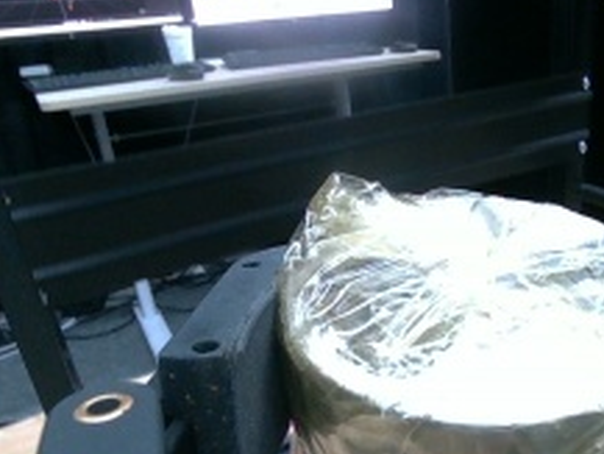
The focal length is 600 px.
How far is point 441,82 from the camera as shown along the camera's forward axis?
1.891 metres

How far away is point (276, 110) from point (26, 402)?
3.385ft

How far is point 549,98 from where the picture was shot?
0.367m

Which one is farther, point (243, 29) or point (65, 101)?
point (243, 29)

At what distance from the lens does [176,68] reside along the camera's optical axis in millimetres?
1663

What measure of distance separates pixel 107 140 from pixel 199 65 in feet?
1.028

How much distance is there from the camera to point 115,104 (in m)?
1.418

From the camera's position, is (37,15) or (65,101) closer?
(65,101)

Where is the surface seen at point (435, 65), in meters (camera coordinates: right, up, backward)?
(0.428, 0.514, -1.902)

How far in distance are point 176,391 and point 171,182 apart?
8.60 inches

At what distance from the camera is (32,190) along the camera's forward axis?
263 mm

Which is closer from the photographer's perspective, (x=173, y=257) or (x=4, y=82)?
(x=173, y=257)

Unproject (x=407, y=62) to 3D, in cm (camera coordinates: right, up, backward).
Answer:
(29.4, 45.0, -165.3)

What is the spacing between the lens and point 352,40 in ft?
6.698

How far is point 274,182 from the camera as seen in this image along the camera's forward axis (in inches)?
11.89

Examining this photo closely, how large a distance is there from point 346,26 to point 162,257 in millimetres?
1865

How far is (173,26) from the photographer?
1799 millimetres
